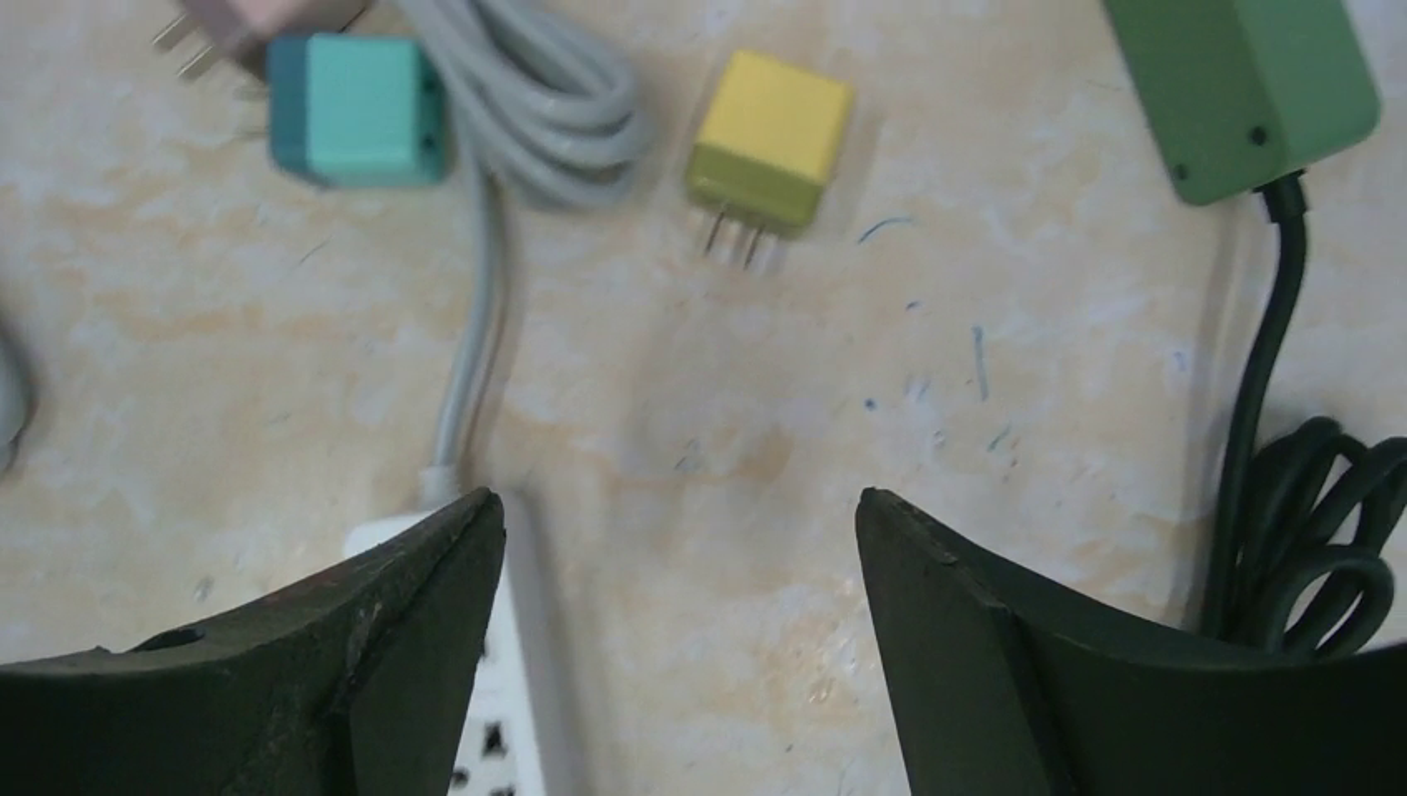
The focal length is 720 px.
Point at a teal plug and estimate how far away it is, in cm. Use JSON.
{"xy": [354, 108], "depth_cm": 21.2}
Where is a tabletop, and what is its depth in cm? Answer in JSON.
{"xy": [697, 398], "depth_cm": 23.9}
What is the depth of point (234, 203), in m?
0.240
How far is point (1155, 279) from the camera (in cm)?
23.6
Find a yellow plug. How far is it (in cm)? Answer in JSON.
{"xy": [772, 141], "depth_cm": 21.0}
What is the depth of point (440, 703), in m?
0.111
